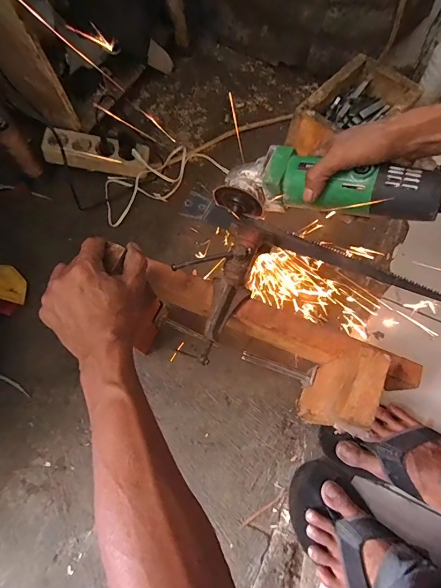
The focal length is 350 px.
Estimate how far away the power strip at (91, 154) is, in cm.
69.5
